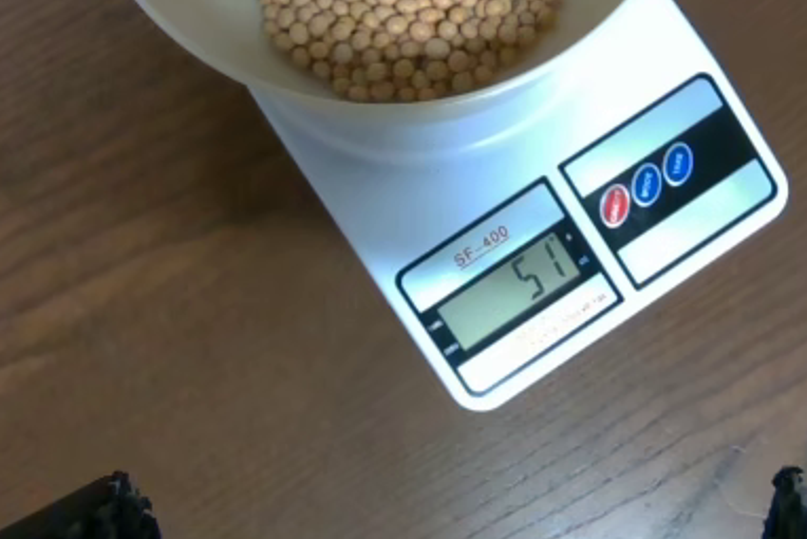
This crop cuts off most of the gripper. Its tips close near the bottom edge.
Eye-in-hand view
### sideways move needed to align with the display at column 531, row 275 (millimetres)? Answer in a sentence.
Taken left-right from the claw, the display at column 531, row 275 is located 25 millimetres to the right.

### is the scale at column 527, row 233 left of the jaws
no

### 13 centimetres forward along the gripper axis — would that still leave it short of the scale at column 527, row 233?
yes

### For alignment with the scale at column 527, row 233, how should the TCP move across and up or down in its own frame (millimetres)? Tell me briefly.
Shift 24 millimetres to the right and 22 millimetres down.

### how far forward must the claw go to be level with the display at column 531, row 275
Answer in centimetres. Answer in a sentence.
Counting only the direction the gripper points, the display at column 531, row 275 is ahead of the jaw tips by 15.8 centimetres.

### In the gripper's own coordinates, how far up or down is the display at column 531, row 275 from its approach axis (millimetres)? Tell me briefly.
The gripper should go 36 millimetres down.

